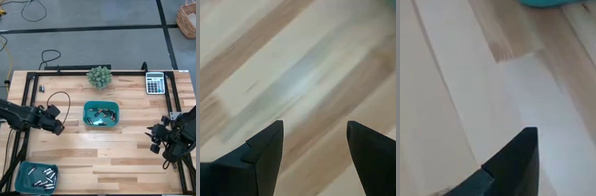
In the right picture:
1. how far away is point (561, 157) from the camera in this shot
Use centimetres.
About 23.4 centimetres
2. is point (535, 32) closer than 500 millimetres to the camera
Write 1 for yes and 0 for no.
1
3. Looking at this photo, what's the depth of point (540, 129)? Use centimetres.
About 24.3 centimetres
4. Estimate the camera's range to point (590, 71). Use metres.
About 0.265 metres
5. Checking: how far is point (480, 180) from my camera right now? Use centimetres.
About 7.1 centimetres
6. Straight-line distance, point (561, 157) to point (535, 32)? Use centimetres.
About 11.3 centimetres
